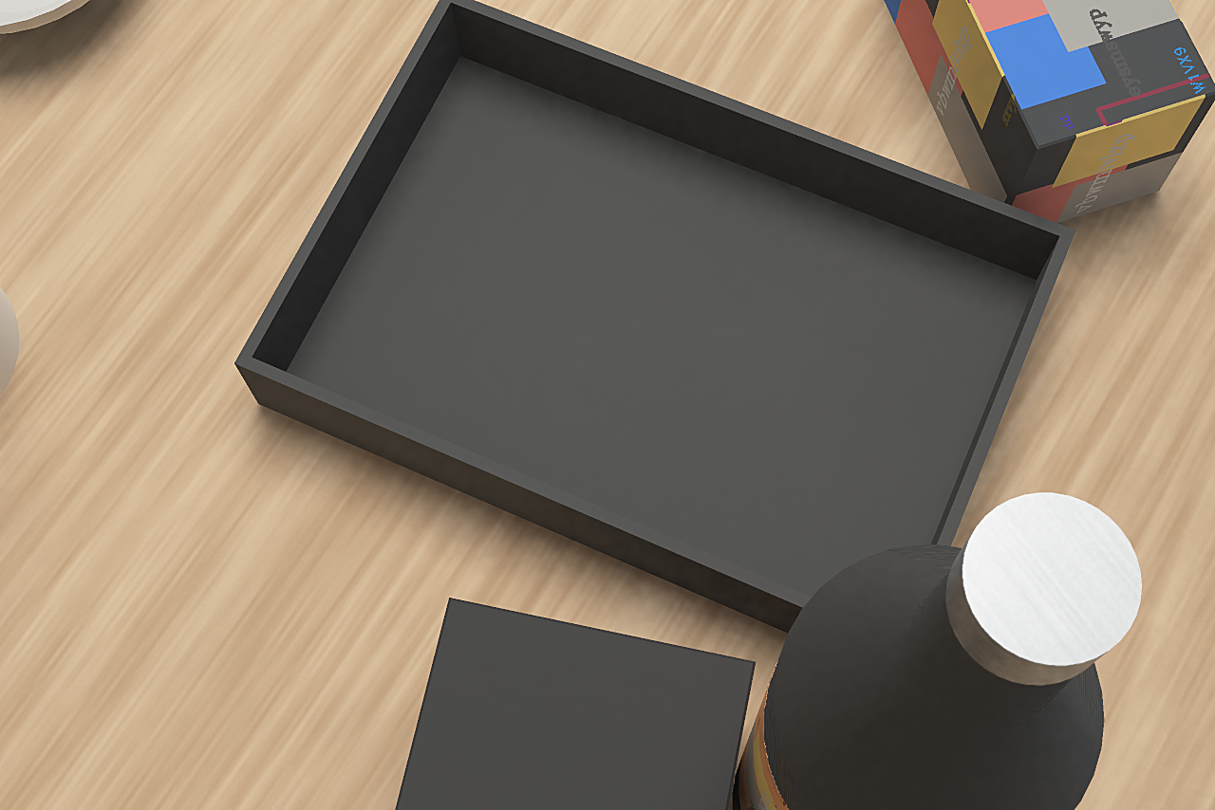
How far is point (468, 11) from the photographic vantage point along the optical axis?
63.6 centimetres

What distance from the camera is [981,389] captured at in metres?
0.619

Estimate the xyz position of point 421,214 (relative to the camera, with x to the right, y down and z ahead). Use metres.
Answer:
(-0.070, -0.072, 0.646)

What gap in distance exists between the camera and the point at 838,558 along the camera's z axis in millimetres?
598

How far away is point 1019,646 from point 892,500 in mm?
321

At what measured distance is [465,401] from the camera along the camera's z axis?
0.620m

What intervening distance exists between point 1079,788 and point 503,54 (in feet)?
1.237

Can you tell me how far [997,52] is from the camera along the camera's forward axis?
0.586 metres

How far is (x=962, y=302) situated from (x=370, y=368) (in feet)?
0.717

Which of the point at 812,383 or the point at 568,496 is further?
the point at 812,383

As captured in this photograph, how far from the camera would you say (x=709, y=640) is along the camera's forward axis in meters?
0.591

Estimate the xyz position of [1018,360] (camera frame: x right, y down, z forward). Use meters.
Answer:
(0.140, -0.015, 0.582)

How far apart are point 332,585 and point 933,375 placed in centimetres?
22.8

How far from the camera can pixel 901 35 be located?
0.672 meters

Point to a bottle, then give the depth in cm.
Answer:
(950, 671), 31.8 cm

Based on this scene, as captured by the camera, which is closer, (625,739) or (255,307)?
(625,739)

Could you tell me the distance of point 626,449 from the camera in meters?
0.613

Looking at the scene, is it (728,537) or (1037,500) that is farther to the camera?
(728,537)
